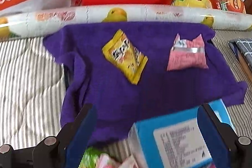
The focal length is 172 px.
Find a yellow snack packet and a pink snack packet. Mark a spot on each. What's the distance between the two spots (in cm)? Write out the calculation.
Yellow snack packet: pixel (124, 57), depth ≈ 28.7 cm
Pink snack packet: pixel (188, 55), depth ≈ 34.1 cm
Gap in the image plane ≈ 12.1 cm
Depth gap = 34.1 - 28.7 = 5.4 cm
Distance = sqrt(gap in the image plane^2 + depth gap^2) = sqrt(12.1^2 + 5.4^2) = 13.3 cm
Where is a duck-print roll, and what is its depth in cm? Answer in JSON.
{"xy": [108, 19], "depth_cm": 33.0}
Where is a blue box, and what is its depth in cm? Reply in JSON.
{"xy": [172, 149], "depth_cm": 19.7}
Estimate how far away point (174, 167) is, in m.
0.184
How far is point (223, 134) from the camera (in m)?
0.078
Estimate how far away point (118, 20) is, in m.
0.340
